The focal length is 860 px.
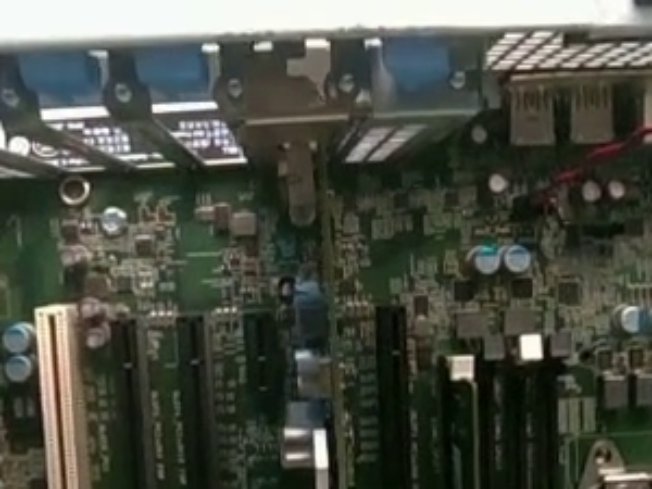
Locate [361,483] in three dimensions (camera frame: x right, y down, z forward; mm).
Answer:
(11, 76, 268)

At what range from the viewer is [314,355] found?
0.662 feet

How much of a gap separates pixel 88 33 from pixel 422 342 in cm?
17.4

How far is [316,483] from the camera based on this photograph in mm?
193

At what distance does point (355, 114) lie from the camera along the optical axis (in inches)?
6.29

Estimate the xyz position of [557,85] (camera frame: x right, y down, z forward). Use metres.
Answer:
(0.067, -0.045, 0.251)

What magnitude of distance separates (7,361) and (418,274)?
12.9cm

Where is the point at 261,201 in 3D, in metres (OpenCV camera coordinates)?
(-0.020, -0.013, 0.268)

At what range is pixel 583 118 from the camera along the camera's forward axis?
0.256m

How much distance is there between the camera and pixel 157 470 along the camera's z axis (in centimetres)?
26.6

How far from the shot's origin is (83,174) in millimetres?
265

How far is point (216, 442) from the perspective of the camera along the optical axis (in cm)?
26.5

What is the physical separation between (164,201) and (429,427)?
109mm

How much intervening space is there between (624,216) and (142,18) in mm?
194

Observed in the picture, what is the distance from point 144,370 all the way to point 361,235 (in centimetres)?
7.9

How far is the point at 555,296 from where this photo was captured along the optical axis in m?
0.270

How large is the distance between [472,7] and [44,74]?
7.2 centimetres

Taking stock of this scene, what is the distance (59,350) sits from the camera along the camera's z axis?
25.1 cm
